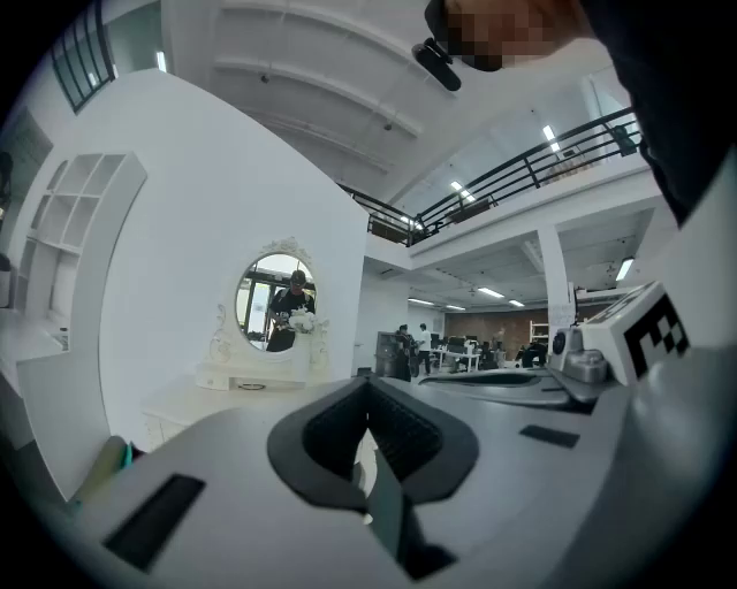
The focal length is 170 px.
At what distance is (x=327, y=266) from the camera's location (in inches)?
39.44

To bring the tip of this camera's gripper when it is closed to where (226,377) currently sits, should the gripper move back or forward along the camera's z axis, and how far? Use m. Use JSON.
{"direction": "forward", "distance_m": 0.500}

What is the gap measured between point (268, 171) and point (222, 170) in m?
0.29

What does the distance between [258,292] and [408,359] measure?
10.574 ft

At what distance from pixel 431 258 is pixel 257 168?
2.52 m

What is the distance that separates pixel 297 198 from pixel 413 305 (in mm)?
4481

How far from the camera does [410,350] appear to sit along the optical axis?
3.43m

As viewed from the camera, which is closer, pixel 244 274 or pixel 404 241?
pixel 244 274

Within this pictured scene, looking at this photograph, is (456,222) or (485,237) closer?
(485,237)

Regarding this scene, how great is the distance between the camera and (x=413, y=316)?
4887mm

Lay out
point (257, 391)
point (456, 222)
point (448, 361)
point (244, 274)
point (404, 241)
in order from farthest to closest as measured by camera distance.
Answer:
point (448, 361) > point (404, 241) > point (456, 222) > point (244, 274) > point (257, 391)

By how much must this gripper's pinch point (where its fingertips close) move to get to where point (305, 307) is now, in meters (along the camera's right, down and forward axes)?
(-0.340, 0.019, 0.815)

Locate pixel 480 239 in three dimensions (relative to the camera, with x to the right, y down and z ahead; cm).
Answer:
(136.0, -65.2, 179.3)

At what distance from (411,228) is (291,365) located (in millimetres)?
3364

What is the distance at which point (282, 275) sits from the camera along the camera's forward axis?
35.16 inches

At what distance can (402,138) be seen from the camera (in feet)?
10.43

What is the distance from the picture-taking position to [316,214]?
1002 millimetres

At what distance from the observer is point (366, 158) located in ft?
12.27

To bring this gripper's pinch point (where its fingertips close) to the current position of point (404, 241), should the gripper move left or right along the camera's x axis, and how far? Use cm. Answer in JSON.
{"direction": "right", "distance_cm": 76.3}

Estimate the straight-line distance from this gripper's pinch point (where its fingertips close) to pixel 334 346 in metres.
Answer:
0.92

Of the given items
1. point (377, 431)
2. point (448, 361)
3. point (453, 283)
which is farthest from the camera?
point (448, 361)

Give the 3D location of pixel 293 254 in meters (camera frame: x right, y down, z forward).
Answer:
(-0.402, -0.220, 0.903)

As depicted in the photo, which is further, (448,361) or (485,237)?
(448,361)

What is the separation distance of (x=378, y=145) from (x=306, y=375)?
15.993 ft

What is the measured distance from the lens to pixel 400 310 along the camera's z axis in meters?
4.28

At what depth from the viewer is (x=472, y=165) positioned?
333.9 centimetres

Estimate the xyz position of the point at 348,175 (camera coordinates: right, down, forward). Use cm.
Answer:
(-49.6, -335.7, 430.5)
